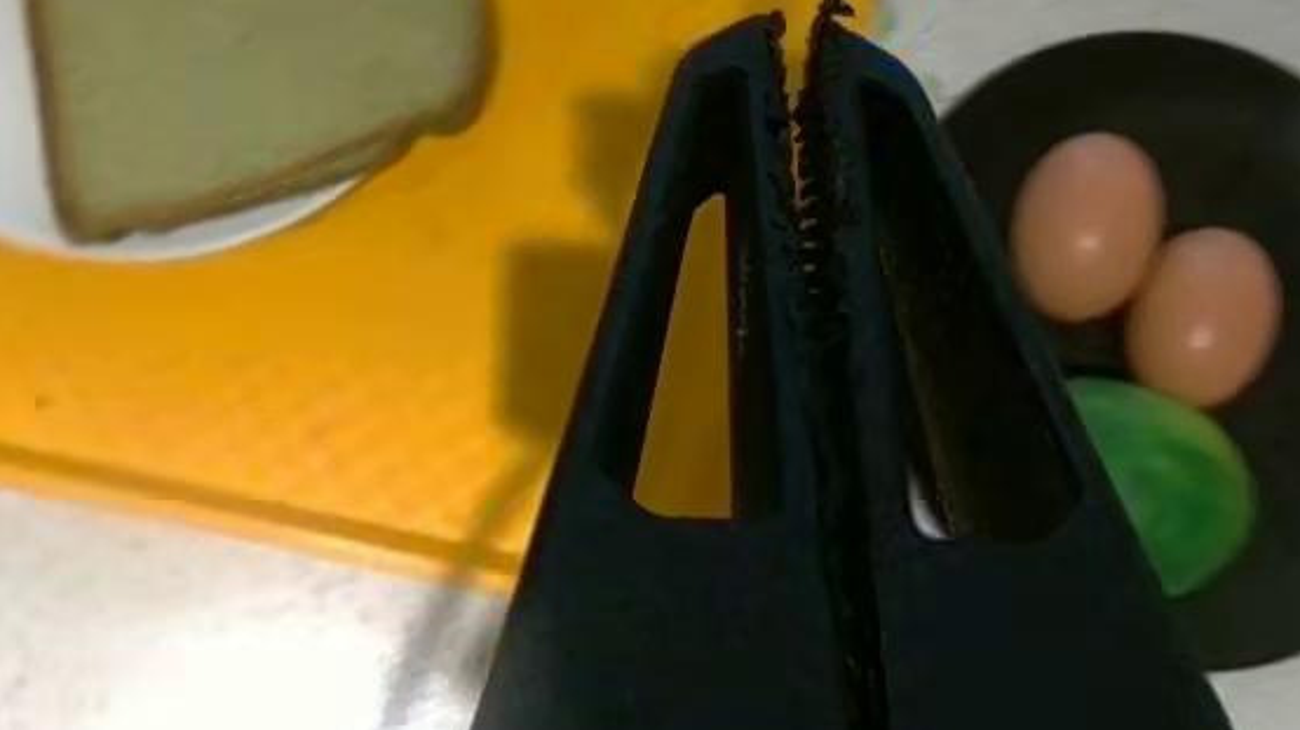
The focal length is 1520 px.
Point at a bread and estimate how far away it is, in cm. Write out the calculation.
Location: (254, 5)
Edges: (35, 76), (483, 9)
Size in pixels = sqrt((483 - 35)**2 + (76 - 9)**2) = 453 px
True size ~ 13.1 cm
Distance = focal length * true size / size in pixels = 1520 * 13.1 / 453 = 44.0 cm
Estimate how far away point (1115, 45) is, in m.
0.502
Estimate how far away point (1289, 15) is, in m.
0.527
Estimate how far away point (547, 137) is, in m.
0.486
